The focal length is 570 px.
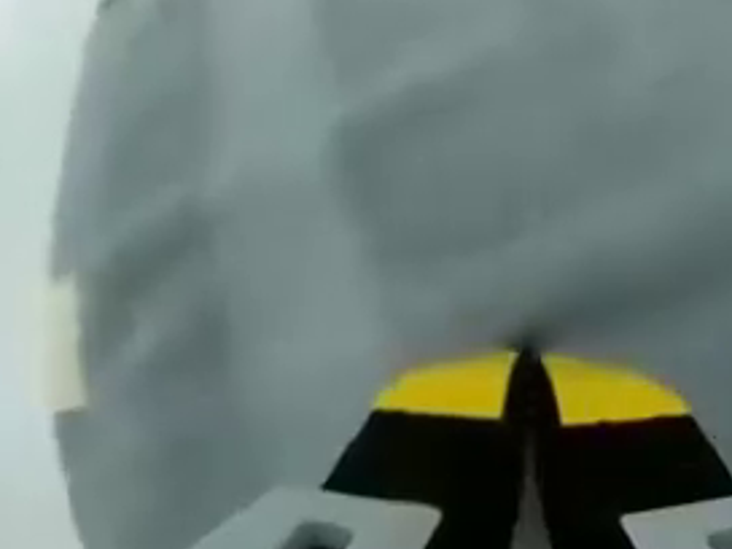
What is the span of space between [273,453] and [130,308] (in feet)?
0.165

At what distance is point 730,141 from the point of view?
0.114m

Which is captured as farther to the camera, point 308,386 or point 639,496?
point 308,386

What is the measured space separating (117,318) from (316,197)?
0.060 m

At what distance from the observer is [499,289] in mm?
118

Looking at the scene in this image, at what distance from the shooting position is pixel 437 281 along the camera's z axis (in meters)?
0.122

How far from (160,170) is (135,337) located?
4.5 cm

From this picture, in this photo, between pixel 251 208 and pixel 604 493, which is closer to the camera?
pixel 604 493

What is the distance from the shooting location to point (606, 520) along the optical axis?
64 mm

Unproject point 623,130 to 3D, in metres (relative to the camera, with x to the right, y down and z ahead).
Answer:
(0.060, -0.033, 0.122)

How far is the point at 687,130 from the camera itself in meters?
0.118

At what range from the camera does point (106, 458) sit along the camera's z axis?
12.3cm

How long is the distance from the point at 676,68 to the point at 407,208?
0.260ft

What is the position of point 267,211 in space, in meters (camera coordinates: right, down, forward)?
(-0.024, -0.014, 0.135)

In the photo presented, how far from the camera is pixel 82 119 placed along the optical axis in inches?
6.40

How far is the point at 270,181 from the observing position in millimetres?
138

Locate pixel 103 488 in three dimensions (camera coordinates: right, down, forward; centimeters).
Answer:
(-6.5, 5.4, 12.2)

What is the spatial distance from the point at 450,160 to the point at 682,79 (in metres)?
0.064

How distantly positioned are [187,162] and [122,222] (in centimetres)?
2.4

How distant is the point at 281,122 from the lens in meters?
0.145
